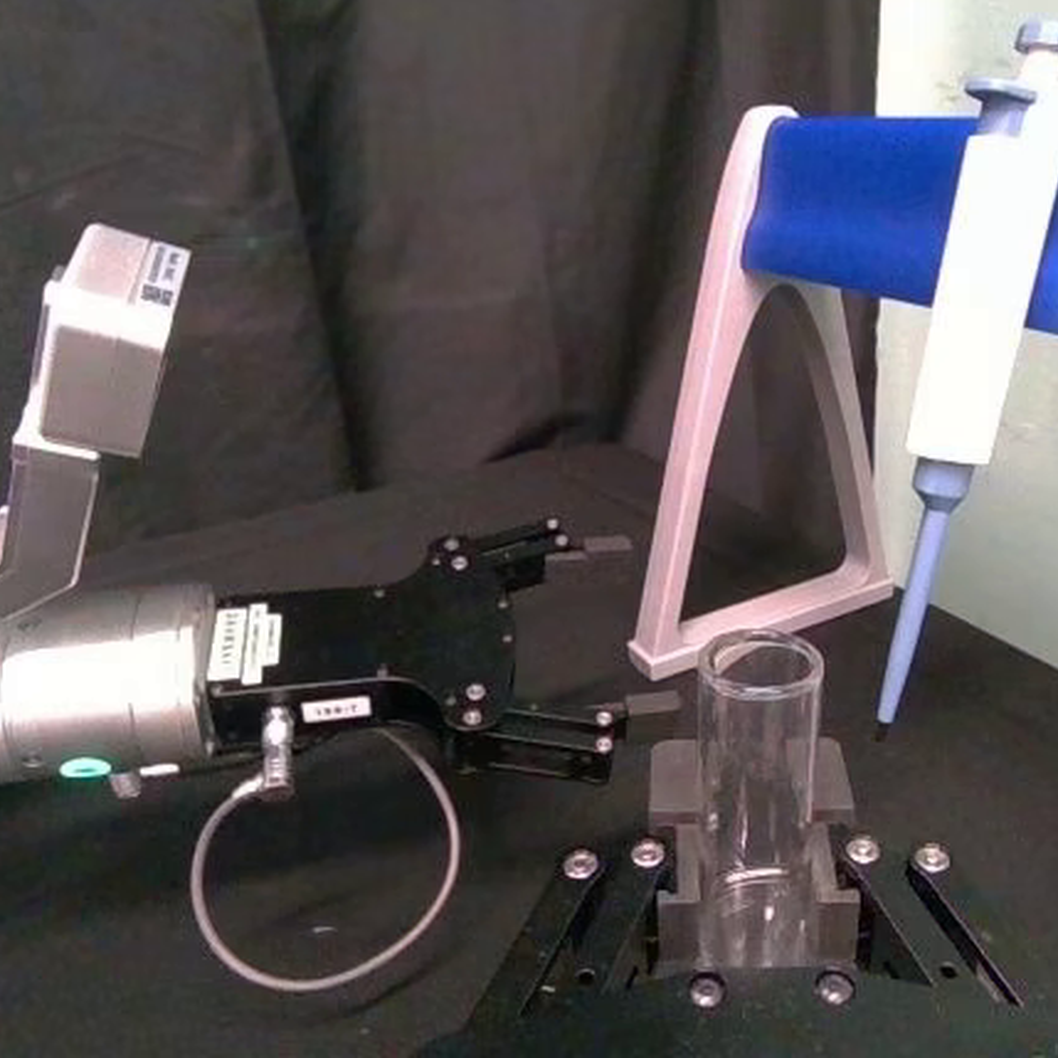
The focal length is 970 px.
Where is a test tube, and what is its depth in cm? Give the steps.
Location: (741, 755)
Endpoints: (704, 800), (810, 800)
Size in the image = 810 − 704 = 106 px
Actual size ≈ 1.6 cm
Distance from the camera = focal length × actual size ÷ size in the image = 970 × 1.6 ÷ 106 = 14.6 cm
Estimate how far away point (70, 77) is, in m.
0.569
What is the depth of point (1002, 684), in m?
0.490
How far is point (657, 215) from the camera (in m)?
0.806
